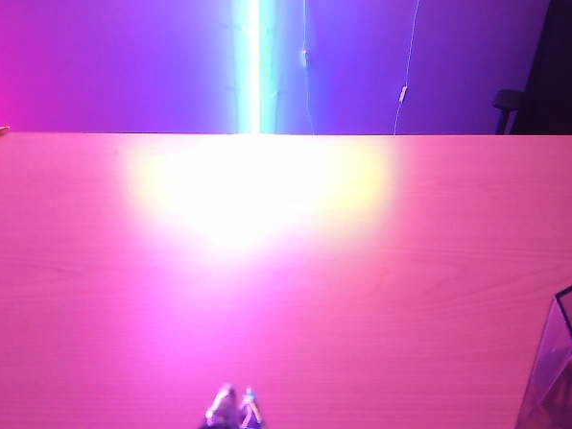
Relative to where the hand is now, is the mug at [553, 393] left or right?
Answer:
Right
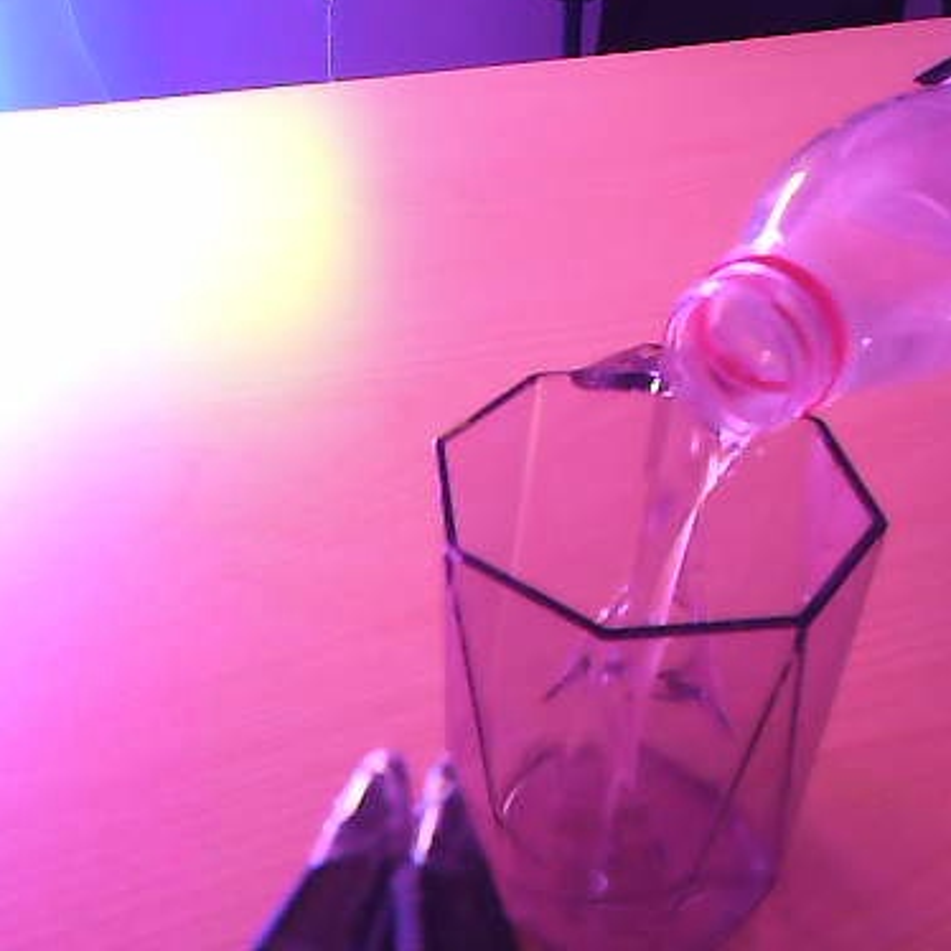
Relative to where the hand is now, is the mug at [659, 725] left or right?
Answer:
Right
